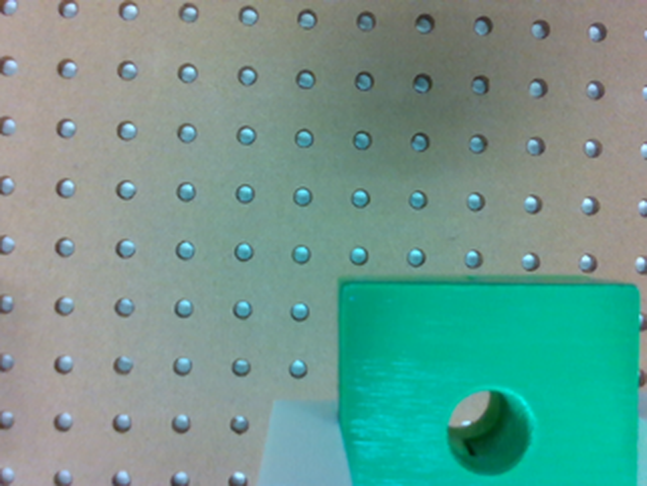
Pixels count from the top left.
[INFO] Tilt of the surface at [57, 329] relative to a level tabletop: 0°
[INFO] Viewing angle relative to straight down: 3°
